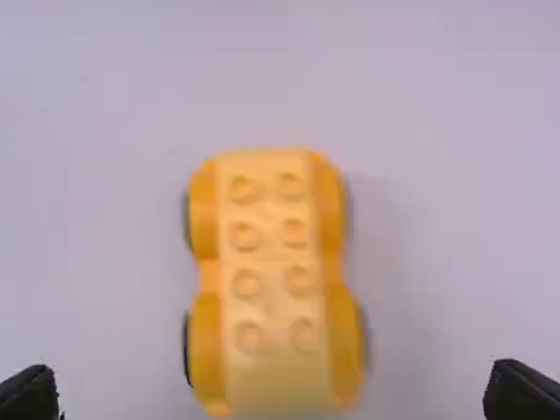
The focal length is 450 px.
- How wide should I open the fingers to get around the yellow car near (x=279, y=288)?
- 0.051 m.
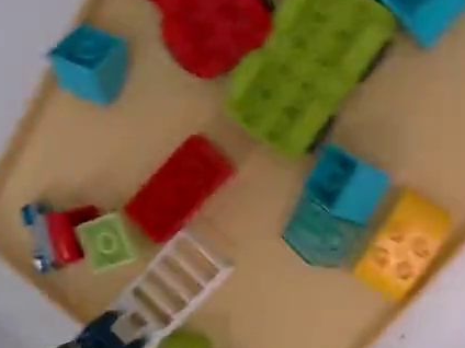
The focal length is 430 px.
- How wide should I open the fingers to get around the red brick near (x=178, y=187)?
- 0.035 m.
